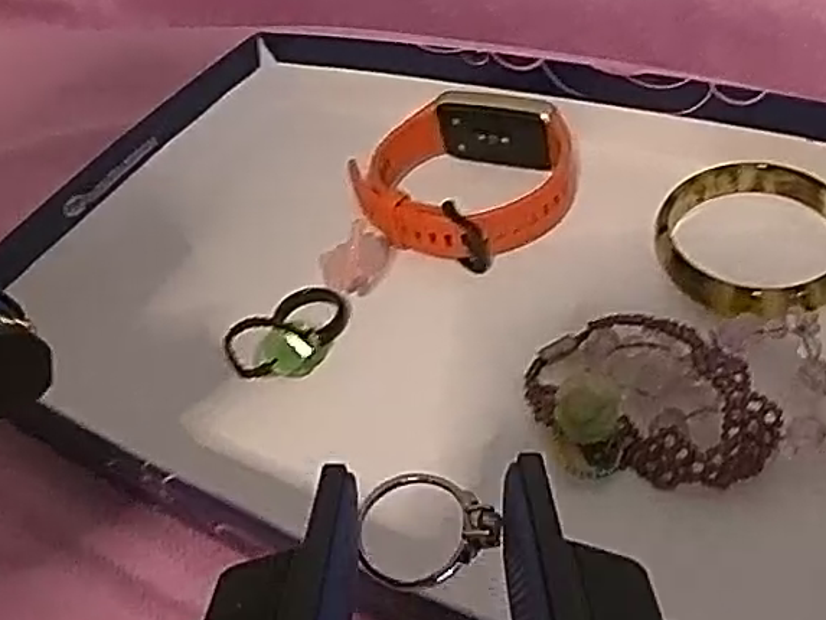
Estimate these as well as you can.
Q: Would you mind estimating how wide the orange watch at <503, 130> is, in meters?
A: Something like 0.068 meters.
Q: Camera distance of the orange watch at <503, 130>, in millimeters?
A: The orange watch at <503, 130> sits about 289 millimeters away.
